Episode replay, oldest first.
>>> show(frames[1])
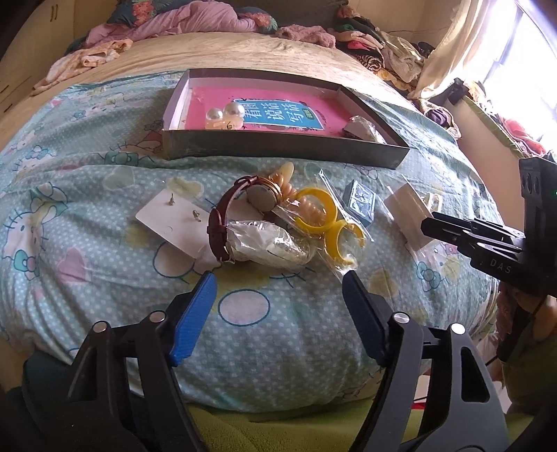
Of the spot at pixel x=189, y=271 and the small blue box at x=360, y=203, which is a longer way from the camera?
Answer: the small blue box at x=360, y=203
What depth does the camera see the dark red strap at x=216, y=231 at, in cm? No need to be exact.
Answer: 14 centimeters
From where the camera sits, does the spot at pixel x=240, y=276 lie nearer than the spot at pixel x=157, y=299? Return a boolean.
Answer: false
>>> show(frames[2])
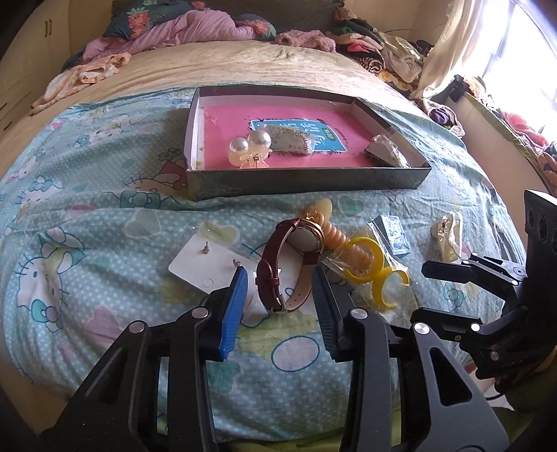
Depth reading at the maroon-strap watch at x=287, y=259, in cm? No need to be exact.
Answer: 17 centimeters
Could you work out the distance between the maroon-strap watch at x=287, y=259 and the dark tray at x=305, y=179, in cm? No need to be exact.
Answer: 7 centimeters
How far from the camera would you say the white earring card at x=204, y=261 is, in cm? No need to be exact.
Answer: 15 centimeters
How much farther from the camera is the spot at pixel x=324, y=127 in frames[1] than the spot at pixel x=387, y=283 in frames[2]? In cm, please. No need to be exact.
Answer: 12 centimeters
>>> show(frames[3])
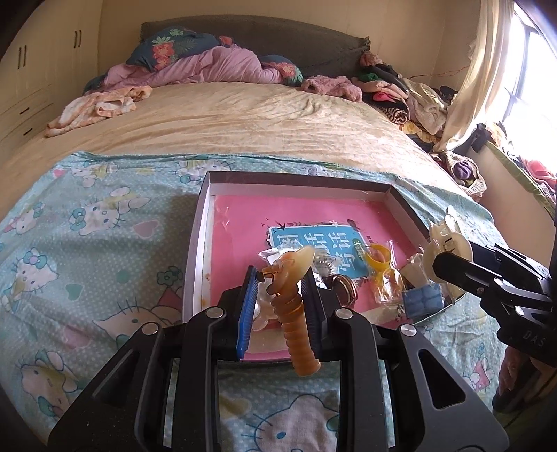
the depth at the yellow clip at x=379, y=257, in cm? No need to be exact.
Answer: 24 centimeters
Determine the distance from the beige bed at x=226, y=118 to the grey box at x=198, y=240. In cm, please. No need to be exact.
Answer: 47 centimeters
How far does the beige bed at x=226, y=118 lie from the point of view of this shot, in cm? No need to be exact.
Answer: 55 centimeters
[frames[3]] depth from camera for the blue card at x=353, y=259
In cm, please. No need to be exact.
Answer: 24 centimeters
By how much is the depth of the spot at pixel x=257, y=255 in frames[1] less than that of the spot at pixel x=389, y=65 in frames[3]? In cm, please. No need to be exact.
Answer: 129 centimeters
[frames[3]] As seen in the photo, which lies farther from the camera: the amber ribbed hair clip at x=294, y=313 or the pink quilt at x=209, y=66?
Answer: the pink quilt
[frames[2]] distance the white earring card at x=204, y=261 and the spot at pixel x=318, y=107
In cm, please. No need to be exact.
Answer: 35 centimeters
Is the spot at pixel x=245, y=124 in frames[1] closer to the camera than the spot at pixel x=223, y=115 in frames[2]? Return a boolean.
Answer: true
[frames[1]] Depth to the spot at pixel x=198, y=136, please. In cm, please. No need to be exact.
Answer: 17 centimeters
